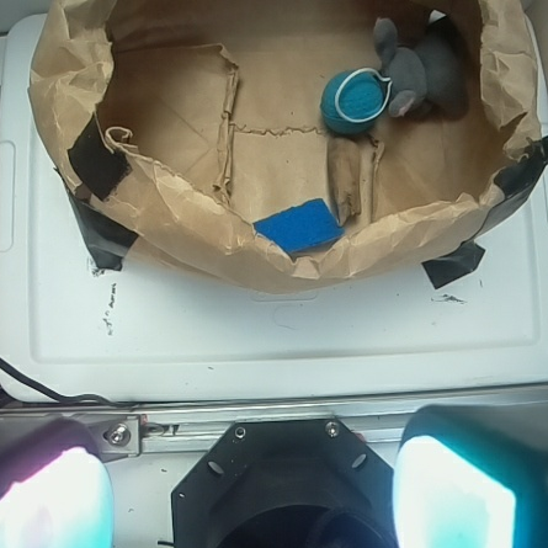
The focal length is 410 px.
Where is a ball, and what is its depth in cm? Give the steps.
Location: (352, 97)
Edge pixels: (355, 70), (355, 136)
Span in the image = 136 − 70 = 66 px
Actual span ≈ 4.0 cm
Depth = focal length × actual span / span in the image = 410 × 4.0 / 66 = 24.8 cm
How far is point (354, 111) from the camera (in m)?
0.254
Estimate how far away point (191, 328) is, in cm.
28.4
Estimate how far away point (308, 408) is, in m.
0.279
